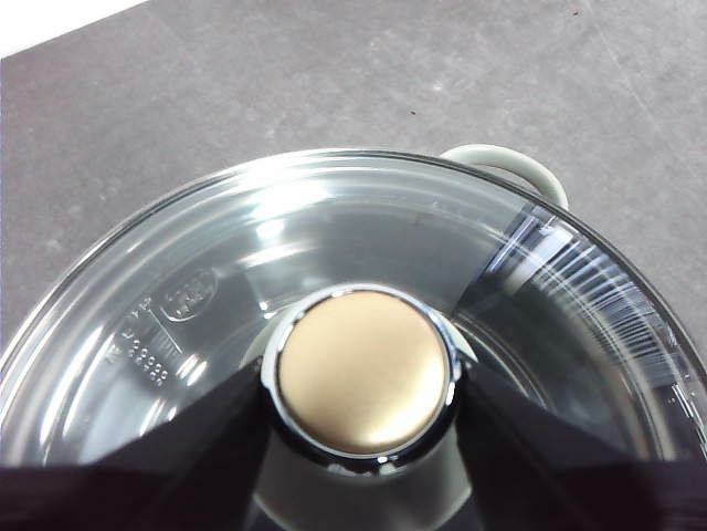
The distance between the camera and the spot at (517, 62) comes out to 46.6 centimetres.
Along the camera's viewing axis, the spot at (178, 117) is 42.7 centimetres out.
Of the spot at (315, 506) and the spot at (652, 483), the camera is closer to the spot at (652, 483).
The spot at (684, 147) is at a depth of 41.1 centimetres.
